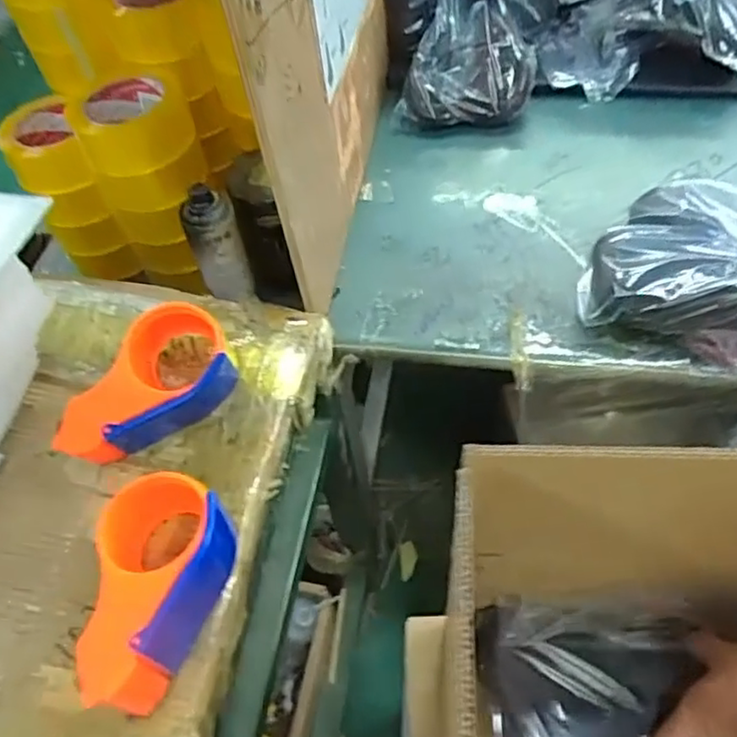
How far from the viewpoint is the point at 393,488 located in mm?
1406

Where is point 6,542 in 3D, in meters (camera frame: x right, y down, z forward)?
(-0.292, 0.140, 0.542)

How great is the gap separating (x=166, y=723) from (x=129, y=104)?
1.801 ft

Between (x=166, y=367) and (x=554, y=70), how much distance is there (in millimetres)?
703

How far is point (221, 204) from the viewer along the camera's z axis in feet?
2.022

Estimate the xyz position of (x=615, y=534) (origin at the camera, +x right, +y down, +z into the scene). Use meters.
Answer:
(0.170, 0.114, 0.462)

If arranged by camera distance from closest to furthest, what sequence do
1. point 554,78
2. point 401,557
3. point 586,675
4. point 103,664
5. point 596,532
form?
1. point 103,664
2. point 596,532
3. point 586,675
4. point 554,78
5. point 401,557

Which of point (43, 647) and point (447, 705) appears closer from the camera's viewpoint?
point (43, 647)

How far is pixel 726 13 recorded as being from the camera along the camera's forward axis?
34.97 inches

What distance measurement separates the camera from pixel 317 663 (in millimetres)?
1068

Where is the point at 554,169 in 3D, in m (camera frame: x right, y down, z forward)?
(0.238, -0.255, 0.862)

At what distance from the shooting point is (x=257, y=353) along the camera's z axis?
23.97 inches

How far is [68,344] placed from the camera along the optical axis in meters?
0.611

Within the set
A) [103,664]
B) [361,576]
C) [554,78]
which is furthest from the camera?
[361,576]

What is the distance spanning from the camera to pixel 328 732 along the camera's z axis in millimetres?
1100

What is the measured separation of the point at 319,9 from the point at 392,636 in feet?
3.476

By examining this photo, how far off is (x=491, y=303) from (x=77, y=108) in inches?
17.57

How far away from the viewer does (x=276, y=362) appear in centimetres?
60.2

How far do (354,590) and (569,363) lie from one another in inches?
25.55

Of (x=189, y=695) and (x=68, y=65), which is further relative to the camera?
(x=68, y=65)

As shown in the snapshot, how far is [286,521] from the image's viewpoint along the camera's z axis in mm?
686

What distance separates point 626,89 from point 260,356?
0.676m

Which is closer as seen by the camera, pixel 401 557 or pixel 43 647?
pixel 43 647
